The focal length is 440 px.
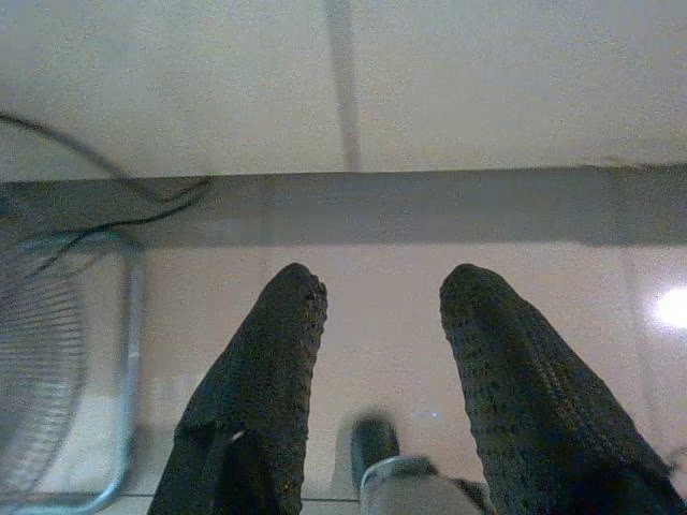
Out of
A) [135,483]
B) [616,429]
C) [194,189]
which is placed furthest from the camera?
[194,189]

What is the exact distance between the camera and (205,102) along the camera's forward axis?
0.463m

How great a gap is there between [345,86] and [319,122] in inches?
3.03

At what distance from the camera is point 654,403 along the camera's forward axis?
0.610m

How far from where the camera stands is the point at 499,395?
0.071 metres

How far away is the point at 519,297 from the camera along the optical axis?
3.28 inches

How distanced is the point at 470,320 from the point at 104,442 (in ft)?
2.352

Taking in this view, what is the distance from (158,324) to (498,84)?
0.584 m

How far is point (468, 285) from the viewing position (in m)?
0.090

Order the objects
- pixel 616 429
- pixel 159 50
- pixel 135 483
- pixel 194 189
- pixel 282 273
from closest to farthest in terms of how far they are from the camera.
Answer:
pixel 616 429 → pixel 282 273 → pixel 159 50 → pixel 135 483 → pixel 194 189

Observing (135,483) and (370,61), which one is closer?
(370,61)

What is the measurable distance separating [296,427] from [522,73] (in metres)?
0.442

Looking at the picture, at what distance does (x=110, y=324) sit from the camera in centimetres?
67.9

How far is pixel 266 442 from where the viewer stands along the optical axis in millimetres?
60

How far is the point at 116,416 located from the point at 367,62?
604 mm

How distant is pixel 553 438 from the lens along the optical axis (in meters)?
0.059

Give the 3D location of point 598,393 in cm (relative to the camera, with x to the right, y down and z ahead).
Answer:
(3.7, 2.0, 6.4)

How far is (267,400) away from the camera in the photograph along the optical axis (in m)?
0.064

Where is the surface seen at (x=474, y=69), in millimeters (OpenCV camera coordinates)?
(123, -181, 412)

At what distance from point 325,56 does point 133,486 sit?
2.075ft

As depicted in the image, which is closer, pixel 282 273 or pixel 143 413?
pixel 282 273

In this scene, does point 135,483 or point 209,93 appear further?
point 135,483

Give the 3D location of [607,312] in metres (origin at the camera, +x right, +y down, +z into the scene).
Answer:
(0.390, 0.081, 0.645)
